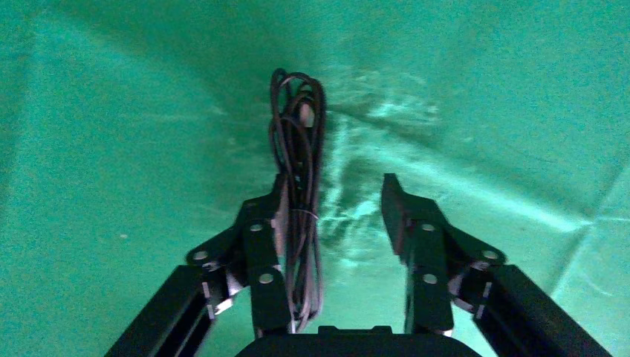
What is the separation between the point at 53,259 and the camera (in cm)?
17.3

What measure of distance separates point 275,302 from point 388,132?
0.390ft

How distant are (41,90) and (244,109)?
0.095 meters

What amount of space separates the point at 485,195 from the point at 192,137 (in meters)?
0.172

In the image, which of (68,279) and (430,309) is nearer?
(430,309)

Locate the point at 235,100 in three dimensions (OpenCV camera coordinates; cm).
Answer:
(-4.3, -4.3, 16.8)

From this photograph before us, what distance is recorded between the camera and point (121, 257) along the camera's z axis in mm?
178

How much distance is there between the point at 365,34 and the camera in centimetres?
16.6

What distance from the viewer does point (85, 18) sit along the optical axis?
0.149 m

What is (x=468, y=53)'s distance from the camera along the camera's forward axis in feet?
0.571

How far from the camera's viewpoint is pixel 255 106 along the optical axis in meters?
0.170

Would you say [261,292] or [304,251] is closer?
[261,292]

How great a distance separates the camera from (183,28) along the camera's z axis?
15.6 cm

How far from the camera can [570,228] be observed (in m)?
0.210

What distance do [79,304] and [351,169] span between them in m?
0.171

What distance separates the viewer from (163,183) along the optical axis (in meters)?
0.172

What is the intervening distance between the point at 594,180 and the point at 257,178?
21.0 cm

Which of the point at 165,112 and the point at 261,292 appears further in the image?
the point at 165,112

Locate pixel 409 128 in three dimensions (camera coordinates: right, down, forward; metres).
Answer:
(0.051, -0.030, 0.179)

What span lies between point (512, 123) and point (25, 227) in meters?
0.271

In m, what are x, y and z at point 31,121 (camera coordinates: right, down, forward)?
(-0.138, -0.029, 0.155)
